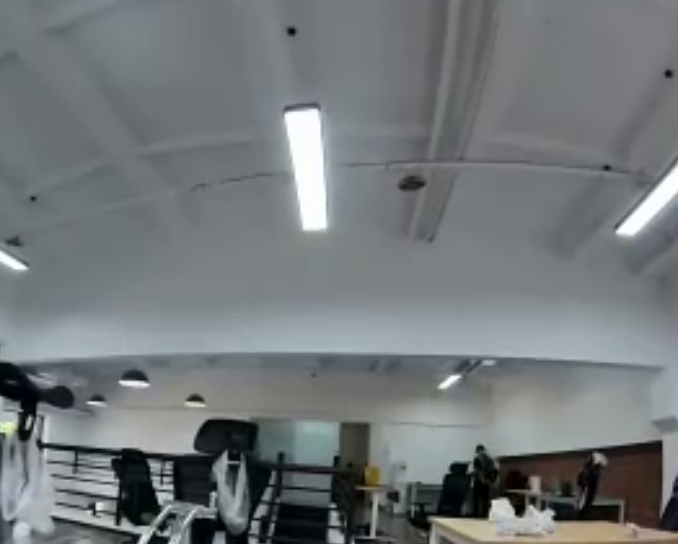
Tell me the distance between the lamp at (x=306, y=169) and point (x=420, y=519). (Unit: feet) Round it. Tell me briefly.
13 feet or so.
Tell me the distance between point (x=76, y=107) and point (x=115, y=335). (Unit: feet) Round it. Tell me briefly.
8 feet or so.
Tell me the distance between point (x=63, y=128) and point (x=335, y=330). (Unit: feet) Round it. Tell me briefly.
11 feet or so.
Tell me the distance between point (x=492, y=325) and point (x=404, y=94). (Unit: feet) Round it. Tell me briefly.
7 feet or so.
